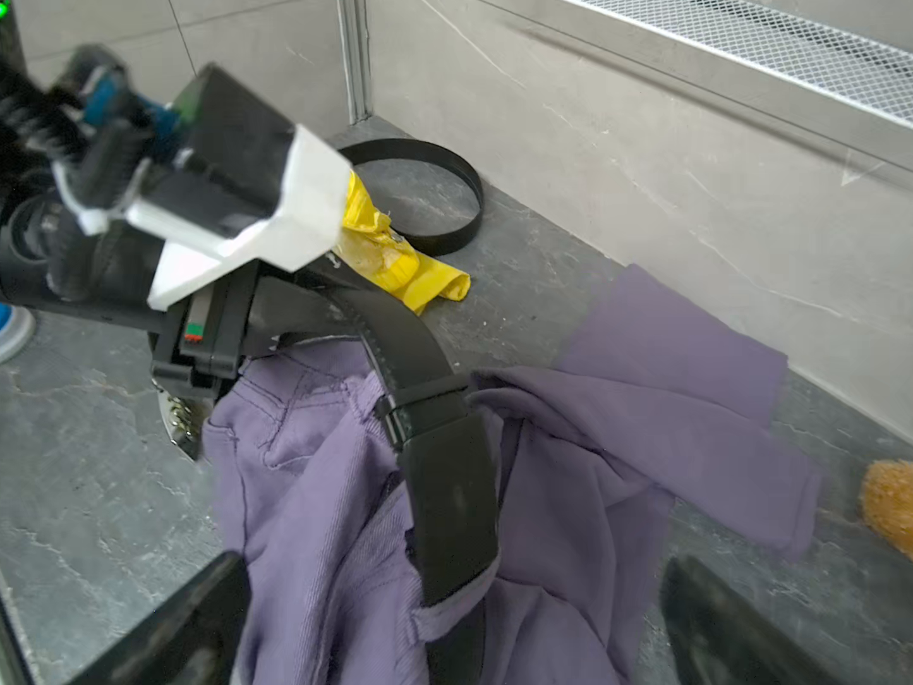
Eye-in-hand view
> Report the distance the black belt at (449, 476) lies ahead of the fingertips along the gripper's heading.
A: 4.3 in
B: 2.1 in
B
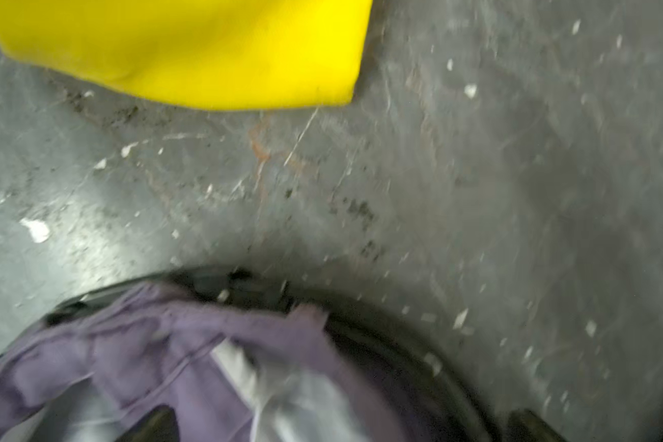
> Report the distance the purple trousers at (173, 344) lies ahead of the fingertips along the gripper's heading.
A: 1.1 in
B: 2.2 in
A
